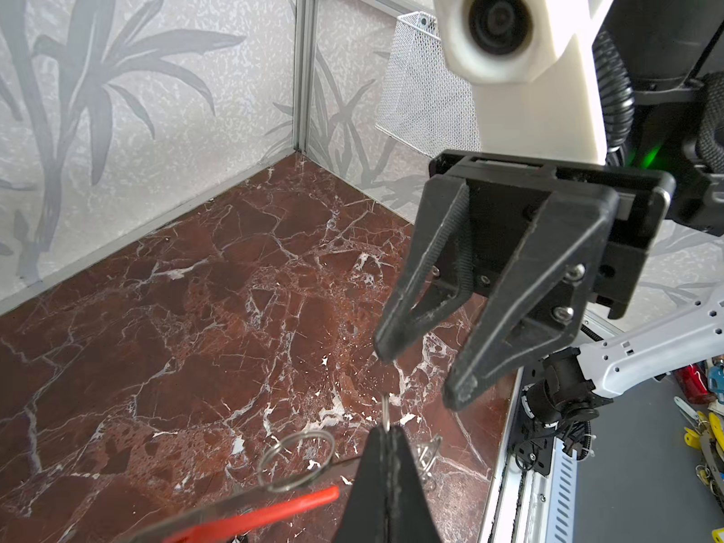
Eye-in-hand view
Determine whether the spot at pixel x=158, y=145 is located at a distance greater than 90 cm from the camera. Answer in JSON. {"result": false}
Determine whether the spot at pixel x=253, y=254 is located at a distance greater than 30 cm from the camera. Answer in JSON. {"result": true}
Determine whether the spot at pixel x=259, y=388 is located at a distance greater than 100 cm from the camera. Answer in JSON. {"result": false}
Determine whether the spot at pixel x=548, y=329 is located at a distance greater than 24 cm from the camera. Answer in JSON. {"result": false}
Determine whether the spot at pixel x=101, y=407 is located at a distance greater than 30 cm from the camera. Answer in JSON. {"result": true}
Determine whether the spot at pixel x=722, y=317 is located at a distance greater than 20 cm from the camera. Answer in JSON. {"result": true}
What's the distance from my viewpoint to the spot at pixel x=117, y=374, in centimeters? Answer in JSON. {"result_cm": 44.8}
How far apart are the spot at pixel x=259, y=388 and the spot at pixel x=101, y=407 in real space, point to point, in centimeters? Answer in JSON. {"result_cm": 18.7}
